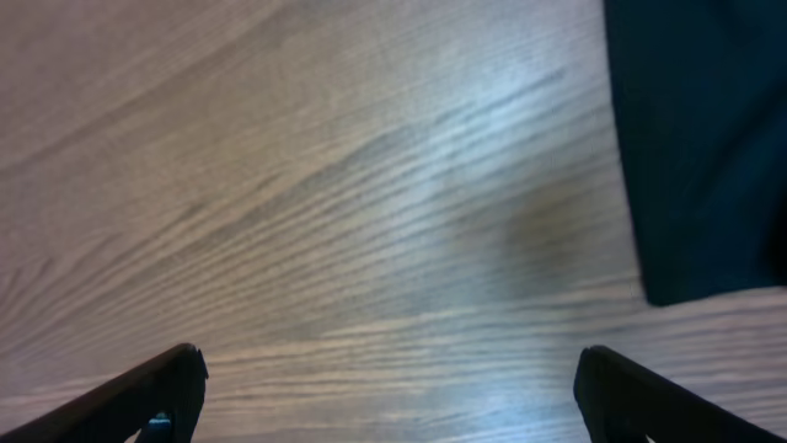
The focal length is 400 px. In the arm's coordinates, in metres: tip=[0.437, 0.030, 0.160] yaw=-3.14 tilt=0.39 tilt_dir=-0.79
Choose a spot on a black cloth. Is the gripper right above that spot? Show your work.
Black cloth: pixel (697, 49)
Where the gripper would land: (463, 236)
Offset right in the image: about 0.112 m
Offset up in the image: about 0.104 m
Image right, in the arm's axes = (cos(yaw), sin(yaw)) = (cos(-3.14), sin(-3.14)) = (-1.000, -0.002)
Image up, in the arm's axes = (-sin(yaw), cos(yaw)) = (0.002, -1.000)
Move = offset right * image right + offset up * image up = 0.112 * (-1.000, -0.002) + 0.104 * (0.002, -1.000) = (-0.112, -0.104) m
Goal = tip + move = (0.437, 0.030) + (-0.112, -0.104) = (0.325, -0.074) m
Distance to move = sqrt((-0.112)^2 + (-0.104)^2) = 0.153 m
Lined up (within 0.02 m)? 0.153 >= 0.02, so no
